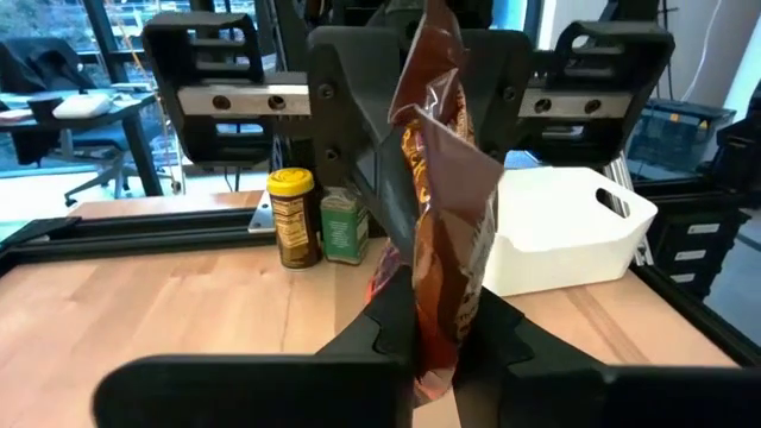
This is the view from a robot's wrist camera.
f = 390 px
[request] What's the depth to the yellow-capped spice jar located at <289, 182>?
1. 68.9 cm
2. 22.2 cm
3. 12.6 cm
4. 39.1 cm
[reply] 4
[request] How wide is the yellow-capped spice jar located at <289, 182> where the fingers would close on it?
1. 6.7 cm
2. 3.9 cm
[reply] 2
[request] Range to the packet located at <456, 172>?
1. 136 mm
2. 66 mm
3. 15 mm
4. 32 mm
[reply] 2
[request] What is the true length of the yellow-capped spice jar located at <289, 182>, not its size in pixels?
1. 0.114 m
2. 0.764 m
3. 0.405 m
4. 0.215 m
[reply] 1
